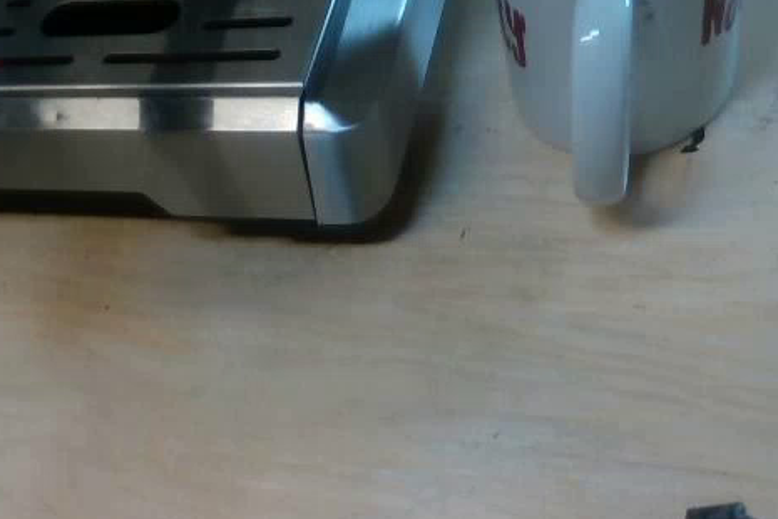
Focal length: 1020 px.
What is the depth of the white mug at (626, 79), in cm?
35.2
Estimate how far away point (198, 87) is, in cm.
34.1
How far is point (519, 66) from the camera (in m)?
0.352
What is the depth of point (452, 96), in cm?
39.7
